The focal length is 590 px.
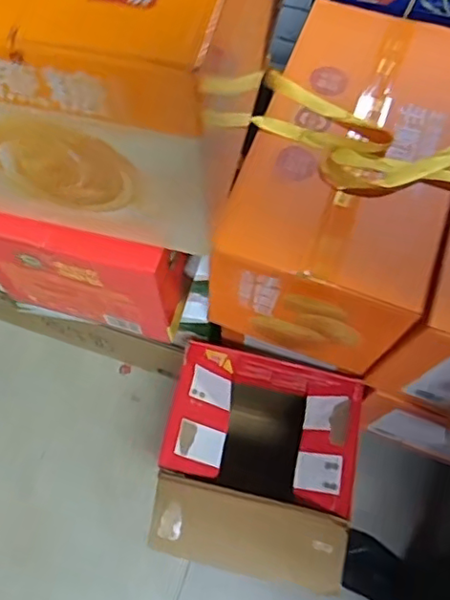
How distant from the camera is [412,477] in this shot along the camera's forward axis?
1.225 m

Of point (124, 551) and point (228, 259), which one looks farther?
point (124, 551)

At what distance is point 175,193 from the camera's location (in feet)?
1.501

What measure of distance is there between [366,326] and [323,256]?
0.111 m

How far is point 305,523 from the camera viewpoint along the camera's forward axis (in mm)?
842

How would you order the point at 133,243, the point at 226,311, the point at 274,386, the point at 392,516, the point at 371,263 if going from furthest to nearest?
the point at 392,516
the point at 274,386
the point at 226,311
the point at 371,263
the point at 133,243

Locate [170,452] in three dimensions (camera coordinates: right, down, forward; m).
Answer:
(-0.081, 0.220, 0.879)

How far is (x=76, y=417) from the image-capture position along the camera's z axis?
4.215 ft

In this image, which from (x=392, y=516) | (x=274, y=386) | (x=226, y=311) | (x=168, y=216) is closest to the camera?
(x=168, y=216)

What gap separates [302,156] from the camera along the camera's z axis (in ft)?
2.231

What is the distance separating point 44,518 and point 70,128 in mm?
1043

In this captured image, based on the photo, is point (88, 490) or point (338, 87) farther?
point (88, 490)

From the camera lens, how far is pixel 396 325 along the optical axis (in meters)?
0.668

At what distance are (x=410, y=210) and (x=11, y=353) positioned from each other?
991 millimetres

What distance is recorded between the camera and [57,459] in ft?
4.134

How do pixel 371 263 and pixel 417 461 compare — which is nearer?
pixel 371 263

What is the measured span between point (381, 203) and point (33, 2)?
1.458 ft

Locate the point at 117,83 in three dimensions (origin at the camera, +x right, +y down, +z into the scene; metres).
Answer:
(-0.066, -0.134, 0.349)

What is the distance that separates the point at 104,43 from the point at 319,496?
29.23 inches

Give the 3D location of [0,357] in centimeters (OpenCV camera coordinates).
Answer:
(-51.5, 13.0, 133.3)

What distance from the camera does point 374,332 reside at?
0.706m

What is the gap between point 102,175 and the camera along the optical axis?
17.92 inches

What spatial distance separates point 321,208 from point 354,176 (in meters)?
0.055
